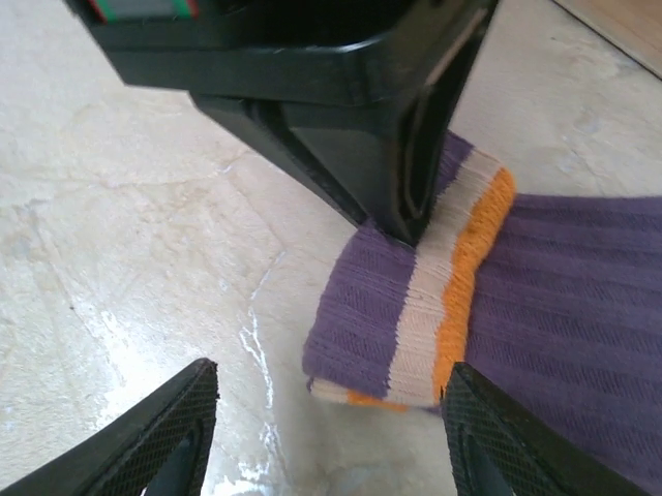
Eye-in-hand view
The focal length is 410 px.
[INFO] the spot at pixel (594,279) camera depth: 5.5 inches
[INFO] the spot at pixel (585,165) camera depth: 6.4 inches
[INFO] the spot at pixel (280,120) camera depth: 3.3 inches
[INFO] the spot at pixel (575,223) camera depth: 5.9 inches
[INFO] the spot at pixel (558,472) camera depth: 2.2 inches
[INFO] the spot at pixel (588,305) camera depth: 5.4 inches
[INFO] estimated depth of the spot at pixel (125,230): 6.3 inches
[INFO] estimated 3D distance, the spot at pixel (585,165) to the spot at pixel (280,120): 5.4 inches
